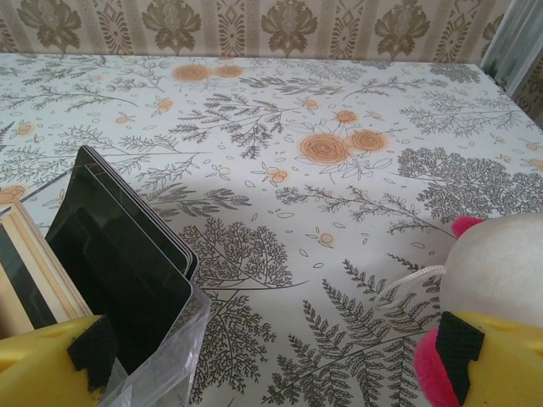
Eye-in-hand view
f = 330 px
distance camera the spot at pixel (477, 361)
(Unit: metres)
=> ~0.077 m
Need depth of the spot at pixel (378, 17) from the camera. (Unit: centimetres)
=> ~39.2 cm
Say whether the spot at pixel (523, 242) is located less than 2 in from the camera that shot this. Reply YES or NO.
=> NO
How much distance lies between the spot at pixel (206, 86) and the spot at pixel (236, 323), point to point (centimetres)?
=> ~25.1 cm
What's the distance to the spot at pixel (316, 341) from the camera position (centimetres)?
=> ~16.8 cm
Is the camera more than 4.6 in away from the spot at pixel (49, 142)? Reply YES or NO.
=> YES
